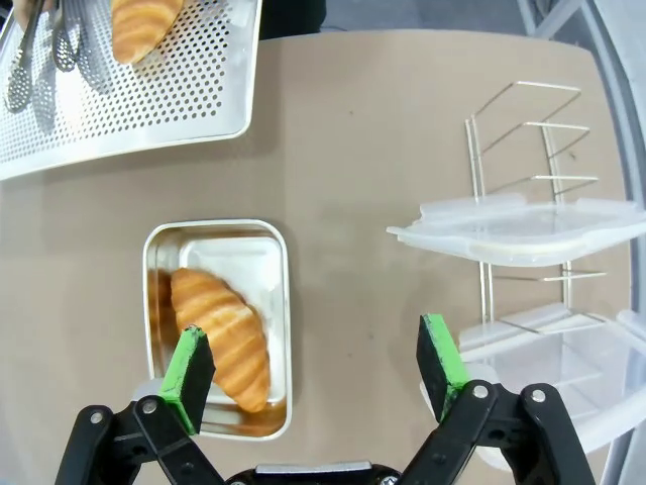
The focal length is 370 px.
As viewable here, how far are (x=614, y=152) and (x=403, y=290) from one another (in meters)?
0.293

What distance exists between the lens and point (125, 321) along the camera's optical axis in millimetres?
349

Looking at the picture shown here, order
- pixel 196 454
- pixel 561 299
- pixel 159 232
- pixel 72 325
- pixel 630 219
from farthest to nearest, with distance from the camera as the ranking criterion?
1. pixel 72 325
2. pixel 561 299
3. pixel 159 232
4. pixel 630 219
5. pixel 196 454

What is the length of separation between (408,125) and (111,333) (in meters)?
0.378

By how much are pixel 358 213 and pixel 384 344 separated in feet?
0.400

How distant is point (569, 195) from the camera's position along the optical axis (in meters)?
0.314

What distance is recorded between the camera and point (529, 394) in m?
0.086

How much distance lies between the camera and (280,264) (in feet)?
1.104

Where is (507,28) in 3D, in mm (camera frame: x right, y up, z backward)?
(749, 905, -1175)

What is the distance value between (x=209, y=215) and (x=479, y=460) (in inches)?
14.76

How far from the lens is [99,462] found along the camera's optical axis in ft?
0.231

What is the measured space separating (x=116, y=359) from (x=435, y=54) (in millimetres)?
471

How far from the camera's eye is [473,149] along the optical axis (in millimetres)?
324

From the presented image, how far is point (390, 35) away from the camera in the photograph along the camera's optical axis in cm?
33.2

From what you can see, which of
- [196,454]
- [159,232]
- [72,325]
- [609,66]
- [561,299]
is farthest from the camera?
[609,66]

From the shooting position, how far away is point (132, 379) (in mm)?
348

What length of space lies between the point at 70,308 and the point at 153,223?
0.157 meters

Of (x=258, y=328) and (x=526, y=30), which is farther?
(x=526, y=30)

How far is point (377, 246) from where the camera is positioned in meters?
0.331

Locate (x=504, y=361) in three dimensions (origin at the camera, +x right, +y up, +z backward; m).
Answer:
(0.176, -0.108, -0.318)

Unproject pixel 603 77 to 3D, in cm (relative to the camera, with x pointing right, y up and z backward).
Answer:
(122.0, 75.6, -113.6)

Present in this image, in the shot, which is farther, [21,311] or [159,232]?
[21,311]

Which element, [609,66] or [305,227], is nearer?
[305,227]
